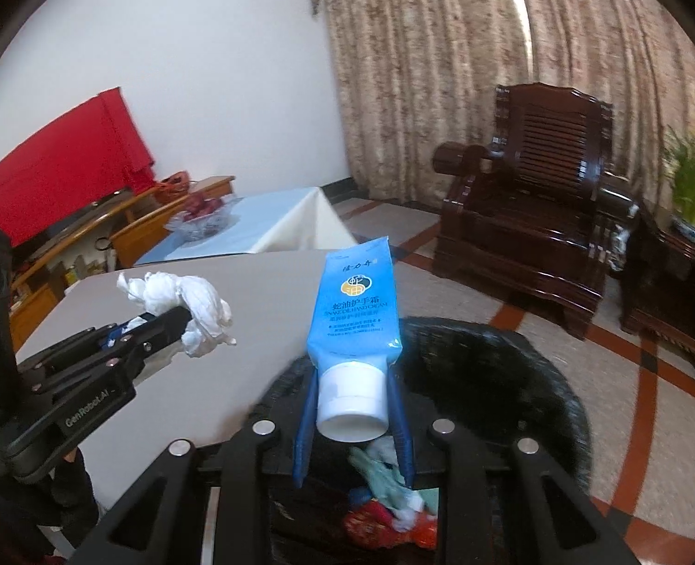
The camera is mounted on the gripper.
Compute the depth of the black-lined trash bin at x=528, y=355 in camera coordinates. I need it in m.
Somewhere near 0.256 m.

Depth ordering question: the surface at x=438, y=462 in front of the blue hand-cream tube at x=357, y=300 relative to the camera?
yes

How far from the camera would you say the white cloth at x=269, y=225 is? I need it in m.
0.811 m from the camera.

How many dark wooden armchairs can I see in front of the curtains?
Just one

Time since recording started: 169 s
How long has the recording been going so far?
The recording has been going for 169 seconds.

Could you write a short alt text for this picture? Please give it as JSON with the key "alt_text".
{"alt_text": "A robot gripper holds a blue tube with a white cap over a bin lined with a black bag, while another gripper holds something white and crumpled."}

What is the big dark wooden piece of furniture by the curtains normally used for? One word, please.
Sitting

